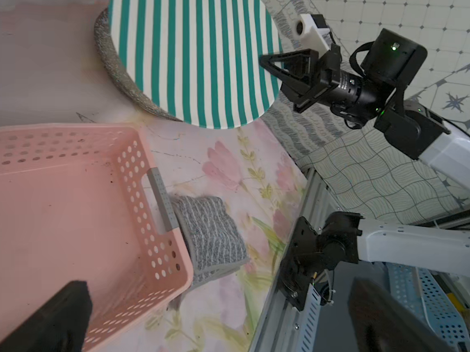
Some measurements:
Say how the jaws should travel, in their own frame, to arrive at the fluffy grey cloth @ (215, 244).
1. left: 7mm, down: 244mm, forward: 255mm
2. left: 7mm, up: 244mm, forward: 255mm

1

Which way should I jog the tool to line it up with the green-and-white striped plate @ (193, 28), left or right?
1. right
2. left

2

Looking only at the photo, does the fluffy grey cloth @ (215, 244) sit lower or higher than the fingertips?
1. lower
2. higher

2

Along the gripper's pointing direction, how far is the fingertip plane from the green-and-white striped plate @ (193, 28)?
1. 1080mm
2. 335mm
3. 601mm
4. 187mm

2

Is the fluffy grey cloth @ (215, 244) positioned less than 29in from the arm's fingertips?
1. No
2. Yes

2

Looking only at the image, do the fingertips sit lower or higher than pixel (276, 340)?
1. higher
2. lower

1

